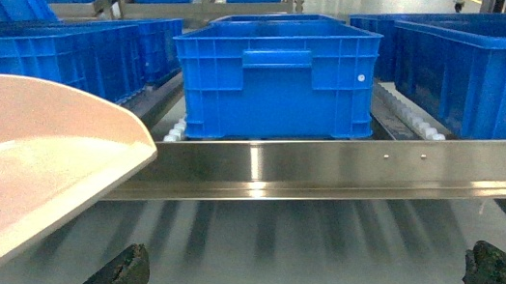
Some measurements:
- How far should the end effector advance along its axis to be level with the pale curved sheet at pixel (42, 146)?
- Approximately 0.206 m.
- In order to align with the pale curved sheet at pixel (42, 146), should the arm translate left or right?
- Left.
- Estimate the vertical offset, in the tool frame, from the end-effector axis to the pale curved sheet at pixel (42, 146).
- Down by 0.068 m.
